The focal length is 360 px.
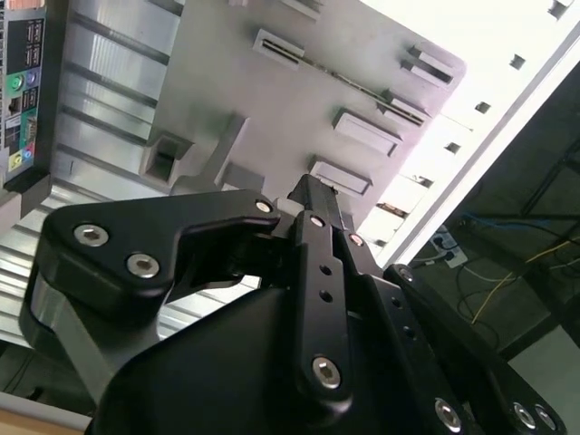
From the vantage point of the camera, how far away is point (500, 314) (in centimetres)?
155.8

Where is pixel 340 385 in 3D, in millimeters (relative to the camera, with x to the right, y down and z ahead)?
(9, 31, 65)

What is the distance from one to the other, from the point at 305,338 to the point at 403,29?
0.269 metres

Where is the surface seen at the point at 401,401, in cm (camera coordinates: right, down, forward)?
(2.2, 3.7, 7.1)

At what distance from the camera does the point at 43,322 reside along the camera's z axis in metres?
0.079

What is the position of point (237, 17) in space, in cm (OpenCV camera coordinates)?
(-3.8, -14.8, 26.8)

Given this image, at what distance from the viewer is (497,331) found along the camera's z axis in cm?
161.5

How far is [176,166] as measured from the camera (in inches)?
11.50

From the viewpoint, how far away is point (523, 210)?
1216mm

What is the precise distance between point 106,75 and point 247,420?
0.320m

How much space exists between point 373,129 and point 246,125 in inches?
4.25

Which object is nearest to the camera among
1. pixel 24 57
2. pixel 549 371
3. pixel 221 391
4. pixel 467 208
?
pixel 221 391

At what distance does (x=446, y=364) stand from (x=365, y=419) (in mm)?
46

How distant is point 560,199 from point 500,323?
2.178ft

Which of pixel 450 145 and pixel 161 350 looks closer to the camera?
pixel 161 350

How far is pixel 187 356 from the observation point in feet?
0.211

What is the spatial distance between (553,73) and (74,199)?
45.1 cm

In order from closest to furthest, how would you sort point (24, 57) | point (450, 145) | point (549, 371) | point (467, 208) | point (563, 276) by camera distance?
point (24, 57)
point (450, 145)
point (467, 208)
point (563, 276)
point (549, 371)

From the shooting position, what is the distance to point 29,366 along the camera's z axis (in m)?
1.863

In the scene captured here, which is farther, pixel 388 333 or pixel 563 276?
pixel 563 276

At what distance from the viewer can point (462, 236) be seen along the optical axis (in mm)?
1307

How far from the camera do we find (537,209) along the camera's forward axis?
122.3cm

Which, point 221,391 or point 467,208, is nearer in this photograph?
point 221,391
